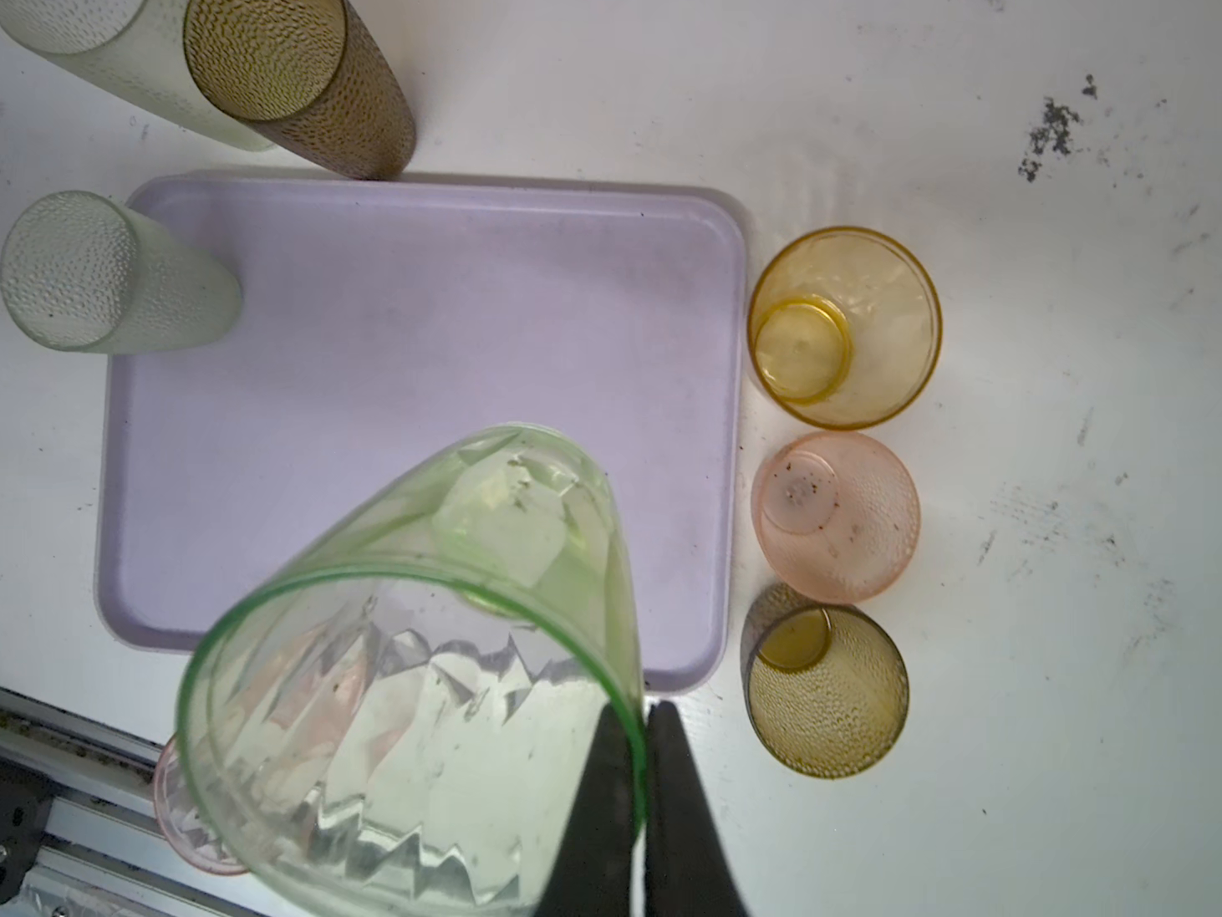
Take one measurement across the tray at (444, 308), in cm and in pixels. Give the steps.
Real size ~ 38.6 cm
Edge pixels: (107, 408), (735, 447)
Size in the image = sqrt((735 - 107)**2 + (447 - 408)**2) = 629 px
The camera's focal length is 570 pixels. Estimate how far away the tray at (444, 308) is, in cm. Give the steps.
Depth = focal length * real size / size in the image = 570 * 38.6 / 629 = 35.0 cm
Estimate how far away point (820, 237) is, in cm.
24.8
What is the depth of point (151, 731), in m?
0.351
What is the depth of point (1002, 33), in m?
0.330
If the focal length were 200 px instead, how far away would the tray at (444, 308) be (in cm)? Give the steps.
Depth = focal length * real size / size in the image = 200 * 38.6 / 629 = 12.3 cm
